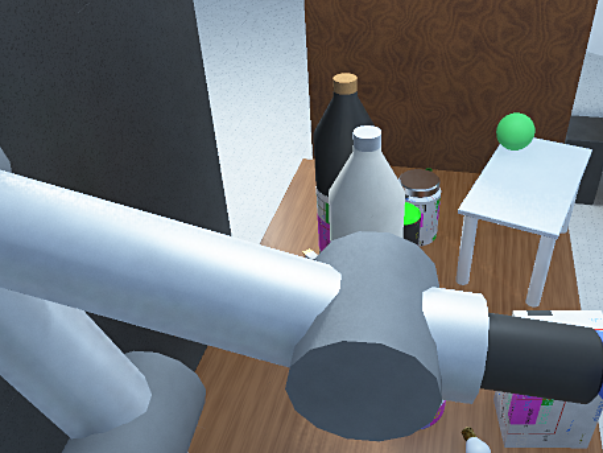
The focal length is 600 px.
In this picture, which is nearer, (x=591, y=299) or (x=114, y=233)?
(x=114, y=233)

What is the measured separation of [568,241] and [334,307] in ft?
2.410

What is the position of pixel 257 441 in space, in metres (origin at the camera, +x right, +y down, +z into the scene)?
(-0.051, 0.252, 0.696)

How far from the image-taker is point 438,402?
0.345 meters

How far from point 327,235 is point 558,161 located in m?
0.367

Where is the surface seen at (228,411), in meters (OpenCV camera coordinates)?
(-0.089, 0.227, 0.733)

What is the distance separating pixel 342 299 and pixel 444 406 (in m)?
0.405

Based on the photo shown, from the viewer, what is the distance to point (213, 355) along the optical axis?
0.808 metres

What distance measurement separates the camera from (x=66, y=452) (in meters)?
0.459

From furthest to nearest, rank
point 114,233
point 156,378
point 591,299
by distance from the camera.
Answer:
point 591,299, point 156,378, point 114,233

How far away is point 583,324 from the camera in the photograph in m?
0.606

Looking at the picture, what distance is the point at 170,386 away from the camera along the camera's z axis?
50.6 centimetres

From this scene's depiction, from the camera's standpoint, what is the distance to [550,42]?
3.536ft

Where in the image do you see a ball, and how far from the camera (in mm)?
(515, 131), 883 mm

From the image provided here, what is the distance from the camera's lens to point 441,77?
1168mm

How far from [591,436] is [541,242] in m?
0.253

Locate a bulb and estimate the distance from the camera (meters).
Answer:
[475, 448], 0.639 meters

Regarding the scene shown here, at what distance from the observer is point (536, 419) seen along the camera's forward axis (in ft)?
2.075

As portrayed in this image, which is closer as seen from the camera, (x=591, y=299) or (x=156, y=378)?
(x=156, y=378)
